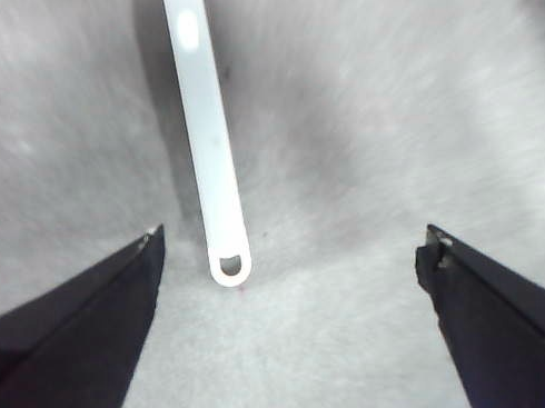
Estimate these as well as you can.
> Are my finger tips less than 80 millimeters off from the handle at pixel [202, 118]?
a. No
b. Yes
a.
